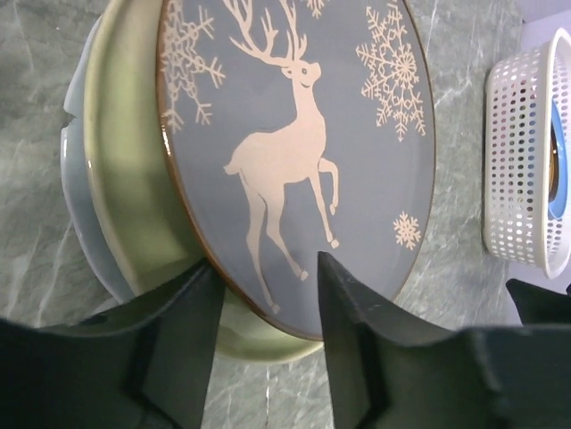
the spot at pixel (438, 309) distance from lens - 445 millimetres
dist the spot at pixel (84, 312) to the spot at pixel (17, 103) - 99 millimetres
sensor-to-spot at pixel (427, 308) distance - 424 millimetres
more distant: the spot at pixel (17, 103) or the spot at pixel (135, 161) - the spot at pixel (17, 103)
measured distance the spot at pixel (427, 308) to the spot at pixel (438, 309) - 31 millimetres
the spot at pixel (315, 291) ↔ the spot at pixel (557, 123) distance - 628 millimetres
depth order the spot at pixel (557, 123) vs the spot at pixel (84, 312) - farther - the spot at pixel (557, 123)
